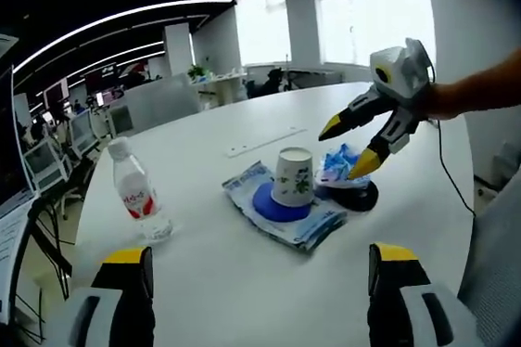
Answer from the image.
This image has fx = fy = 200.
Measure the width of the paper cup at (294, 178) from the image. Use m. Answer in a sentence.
To fit around the paper cup at (294, 178), the fingers should spread 0.058 metres.
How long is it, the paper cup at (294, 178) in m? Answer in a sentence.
End to end, the paper cup at (294, 178) spans about 0.095 metres.
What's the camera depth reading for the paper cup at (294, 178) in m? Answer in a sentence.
The paper cup at (294, 178) is at a depth of 0.291 metres.
